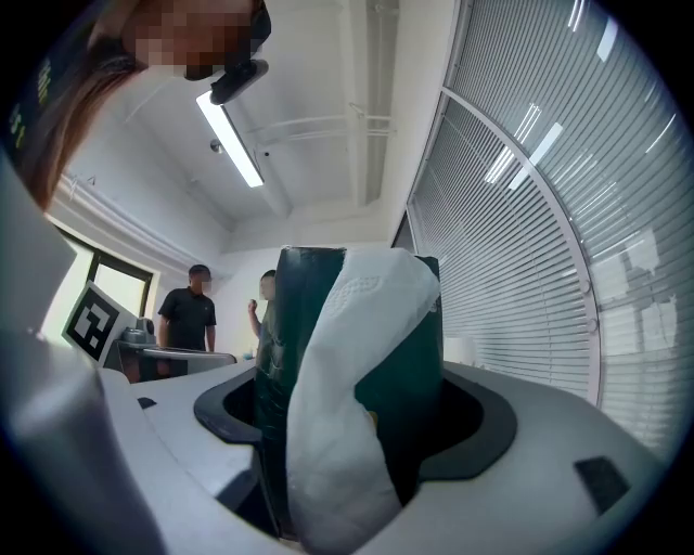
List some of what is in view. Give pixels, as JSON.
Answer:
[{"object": "packet", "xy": [351, 369]}]

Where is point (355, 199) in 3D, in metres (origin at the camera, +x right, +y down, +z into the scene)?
(0.122, -1.355, 2.760)

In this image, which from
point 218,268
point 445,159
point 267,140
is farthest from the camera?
point 218,268

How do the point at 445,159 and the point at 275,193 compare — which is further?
the point at 275,193

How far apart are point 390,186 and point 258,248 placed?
236.7cm

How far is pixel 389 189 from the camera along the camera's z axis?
212.9 centimetres

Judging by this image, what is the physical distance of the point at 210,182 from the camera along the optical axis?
1.913 meters

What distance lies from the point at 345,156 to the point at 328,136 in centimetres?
61.0

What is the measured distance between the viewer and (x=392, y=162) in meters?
1.840

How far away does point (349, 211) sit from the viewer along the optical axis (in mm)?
2846

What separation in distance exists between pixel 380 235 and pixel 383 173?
1.024 metres

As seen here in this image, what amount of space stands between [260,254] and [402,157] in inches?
97.31

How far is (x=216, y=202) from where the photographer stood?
2.292 m

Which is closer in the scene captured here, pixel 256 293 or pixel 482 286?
pixel 482 286

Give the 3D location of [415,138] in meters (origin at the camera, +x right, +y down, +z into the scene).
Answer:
(0.575, -1.176, 1.094)

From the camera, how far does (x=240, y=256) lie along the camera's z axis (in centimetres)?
255.2

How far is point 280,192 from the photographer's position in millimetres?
2430

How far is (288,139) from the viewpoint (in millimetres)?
1493
